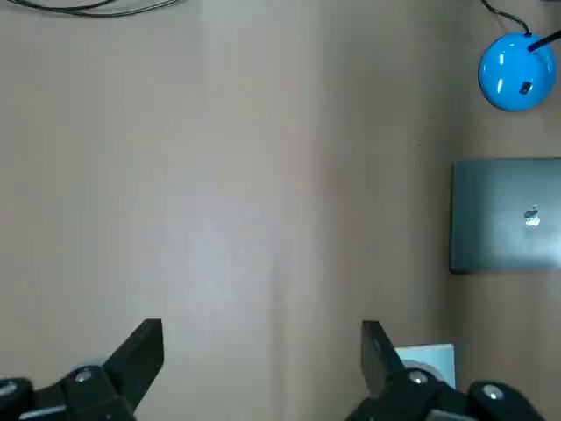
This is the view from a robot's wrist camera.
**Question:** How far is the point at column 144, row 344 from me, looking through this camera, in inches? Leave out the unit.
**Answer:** 4.8

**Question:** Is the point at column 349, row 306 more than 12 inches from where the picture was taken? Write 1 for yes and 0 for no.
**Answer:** 1

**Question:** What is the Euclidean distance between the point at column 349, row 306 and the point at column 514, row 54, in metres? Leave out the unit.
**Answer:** 0.549

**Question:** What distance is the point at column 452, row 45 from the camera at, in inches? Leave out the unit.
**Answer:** 24.8

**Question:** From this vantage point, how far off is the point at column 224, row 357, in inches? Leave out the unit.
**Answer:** 26.3

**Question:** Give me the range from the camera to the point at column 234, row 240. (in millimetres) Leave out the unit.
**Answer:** 651

